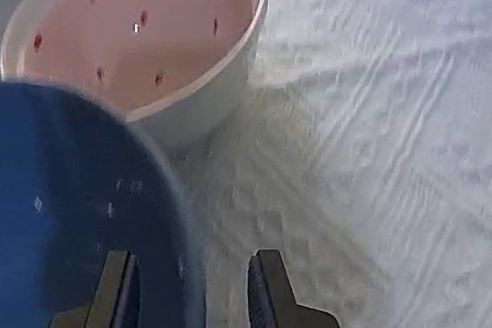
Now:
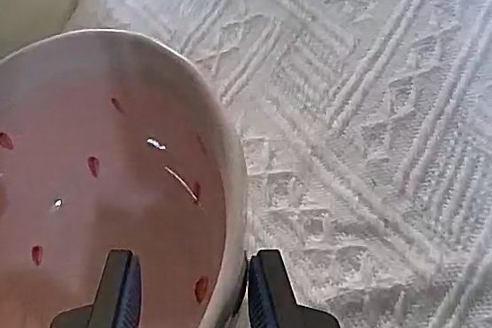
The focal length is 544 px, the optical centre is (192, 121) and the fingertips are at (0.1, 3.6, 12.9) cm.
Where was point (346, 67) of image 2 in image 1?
out of view
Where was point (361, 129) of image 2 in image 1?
[307, 2]
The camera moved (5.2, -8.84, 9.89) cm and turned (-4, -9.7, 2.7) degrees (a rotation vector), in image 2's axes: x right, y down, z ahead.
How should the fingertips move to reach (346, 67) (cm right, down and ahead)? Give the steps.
Match in image 1: out of view, so can't triangulate
Estimated depth ≈ 17.5 cm
Right of the camera ≈ 5.1 cm
Down from the camera ≈ -1.8 cm
Offset = (right, down, depth) − fingertips = (5.1, -1.8, 17.5) − (0.1, 3.6, 12.9) = (5.0, -5.4, 4.6) cm
Between the fingers? no
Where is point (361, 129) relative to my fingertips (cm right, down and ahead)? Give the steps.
Match in image 1: (307, 2)
Lens distortion: small
With the camera's turn undone = (307, 2) rotated by (4, 9.7, -2.7) degrees = (404, -54)
Shift in y = -54 − 129 = -183 px
Pixels from centre = -54 − 121 = -175 px
Depth = (focal length × move down − pixels from centre × move ahead) / shift = (544 × (-8.84) − (-175) × 9.89) / (-183) = (-4808.96 − (-1730.75)) / (-183) = -3078.21 / (-183) = 16.8 cm
Right of the camera ≈ 5.4 cm
Down from the camera ≈ 0.2 cm
Offset = (right, down, depth) − fingertips = (5.4, 0.2, 16.8) − (0.1, 3.6, 12.9) = (5.3, -3.4, 3.9) cm
Between the fingers? no
